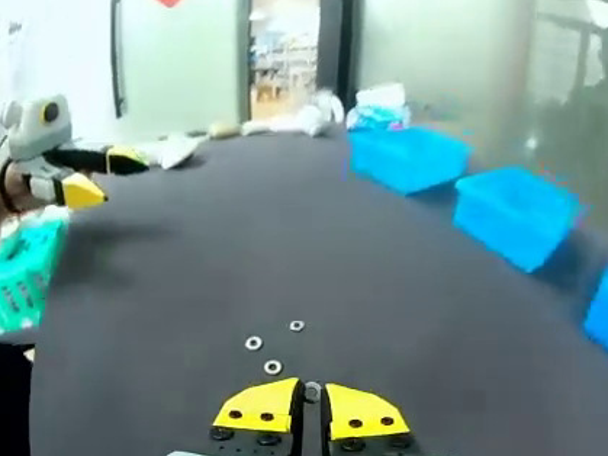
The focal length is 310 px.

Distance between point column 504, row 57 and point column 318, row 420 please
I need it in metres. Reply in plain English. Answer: Close to 0.619 m.
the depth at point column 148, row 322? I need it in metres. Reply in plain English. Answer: Roughly 0.192 m.
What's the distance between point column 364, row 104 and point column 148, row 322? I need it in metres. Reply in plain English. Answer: Just about 0.642 m.
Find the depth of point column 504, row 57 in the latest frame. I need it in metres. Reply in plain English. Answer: It's roughly 0.415 m from the lens.
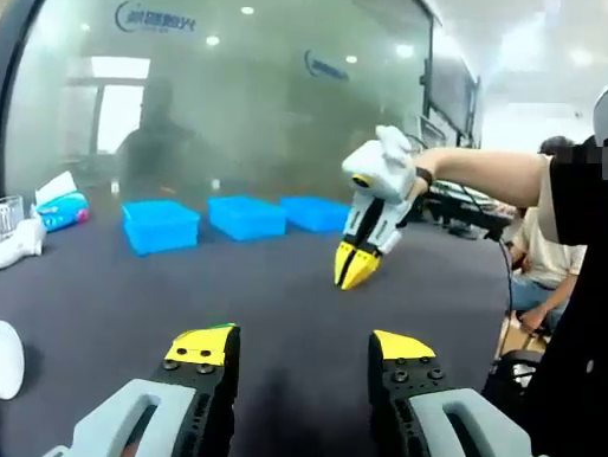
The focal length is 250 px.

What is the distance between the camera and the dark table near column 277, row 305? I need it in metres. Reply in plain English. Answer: The camera is 0.263 m from the dark table near column 277, row 305.
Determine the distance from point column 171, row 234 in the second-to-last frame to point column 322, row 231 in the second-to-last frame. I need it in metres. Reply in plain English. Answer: It's about 0.154 m.
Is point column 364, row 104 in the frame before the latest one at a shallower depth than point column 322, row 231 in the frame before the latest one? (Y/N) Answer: N
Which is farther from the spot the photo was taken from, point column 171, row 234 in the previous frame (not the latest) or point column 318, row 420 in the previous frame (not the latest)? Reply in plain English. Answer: My answer is point column 171, row 234 in the previous frame (not the latest).
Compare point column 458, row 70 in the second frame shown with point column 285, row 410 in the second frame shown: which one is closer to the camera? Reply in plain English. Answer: Point column 285, row 410 in the second frame shown is in front.
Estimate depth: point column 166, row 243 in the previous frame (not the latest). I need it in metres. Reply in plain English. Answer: The camera is 0.280 m from point column 166, row 243 in the previous frame (not the latest).
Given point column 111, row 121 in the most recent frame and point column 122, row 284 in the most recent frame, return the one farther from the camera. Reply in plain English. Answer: Point column 111, row 121 in the most recent frame is further away.
